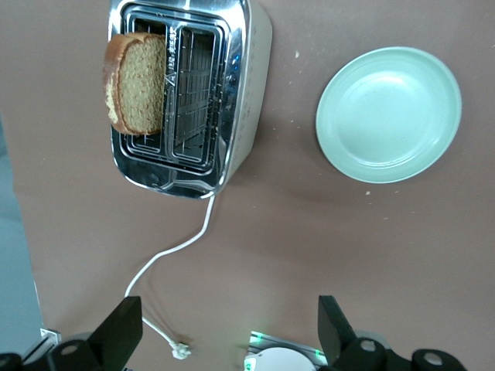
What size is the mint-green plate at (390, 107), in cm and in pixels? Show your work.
Real size ≈ 19.9 cm
Edges: (316, 115), (460, 115)
Apparent size = 460 − 316 = 144 px
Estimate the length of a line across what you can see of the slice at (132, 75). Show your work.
Real size ≈ 9.9 cm
Edges: (130, 134), (135, 33)
Apparent size = √((135 − 130)² + (134 − 33)²) = 101 px
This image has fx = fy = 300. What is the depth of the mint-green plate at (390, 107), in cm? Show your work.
Depth = focal length × real size ÷ apparent size = 300 × 19.9 ÷ 144 = 41.5 cm
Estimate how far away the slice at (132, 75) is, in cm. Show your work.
Depth = focal length × real size ÷ apparent size = 300 × 9.9 ÷ 101 = 29.4 cm
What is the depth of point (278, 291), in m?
0.625
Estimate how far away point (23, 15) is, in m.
0.512
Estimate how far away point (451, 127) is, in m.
0.429
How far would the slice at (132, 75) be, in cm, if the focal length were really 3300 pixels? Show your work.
Depth = focal length × real size ÷ apparent size = 3300 × 9.9 ÷ 101 = 323.5 cm
